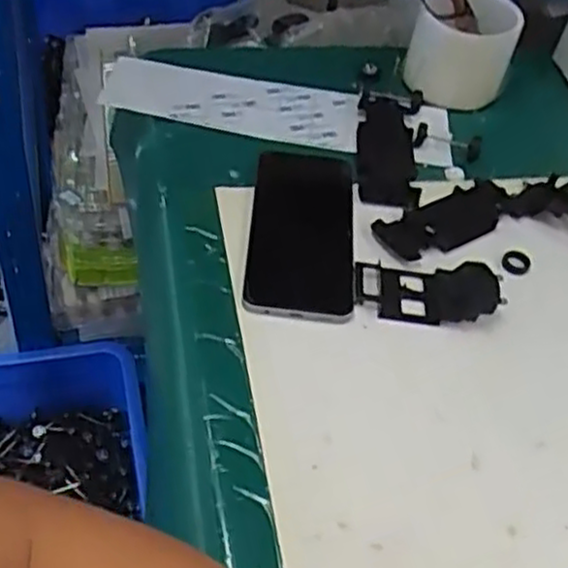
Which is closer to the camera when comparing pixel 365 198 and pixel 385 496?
pixel 385 496

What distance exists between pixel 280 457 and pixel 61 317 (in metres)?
0.640

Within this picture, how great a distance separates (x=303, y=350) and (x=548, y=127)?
0.355 metres

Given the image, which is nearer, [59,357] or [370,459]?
[370,459]

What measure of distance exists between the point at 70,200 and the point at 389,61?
1.250 ft

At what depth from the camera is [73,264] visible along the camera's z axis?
3.015 ft

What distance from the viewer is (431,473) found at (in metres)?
0.441

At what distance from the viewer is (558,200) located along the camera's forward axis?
1.953ft

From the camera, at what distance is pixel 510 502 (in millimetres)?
434

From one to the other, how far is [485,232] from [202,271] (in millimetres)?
214

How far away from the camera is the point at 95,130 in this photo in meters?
0.910

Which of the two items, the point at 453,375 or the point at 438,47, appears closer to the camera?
the point at 453,375

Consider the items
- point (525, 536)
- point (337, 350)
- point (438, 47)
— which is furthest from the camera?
point (438, 47)

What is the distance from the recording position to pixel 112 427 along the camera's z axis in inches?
42.41

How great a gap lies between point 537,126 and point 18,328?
679mm

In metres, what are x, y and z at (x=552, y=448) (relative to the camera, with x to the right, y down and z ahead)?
(0.160, 0.099, 0.462)

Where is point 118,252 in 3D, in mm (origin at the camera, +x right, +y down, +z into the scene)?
(-200, -38, 897)

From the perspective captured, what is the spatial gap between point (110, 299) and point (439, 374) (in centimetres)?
58.0

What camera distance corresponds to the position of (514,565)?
1.344 feet

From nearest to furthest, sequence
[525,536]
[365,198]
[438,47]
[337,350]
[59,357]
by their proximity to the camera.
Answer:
[525,536] → [337,350] → [365,198] → [438,47] → [59,357]

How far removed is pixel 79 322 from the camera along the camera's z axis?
100.0 cm

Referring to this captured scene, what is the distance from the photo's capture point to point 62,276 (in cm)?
98.4

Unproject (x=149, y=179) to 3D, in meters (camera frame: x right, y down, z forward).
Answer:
(-0.116, -0.090, 0.642)
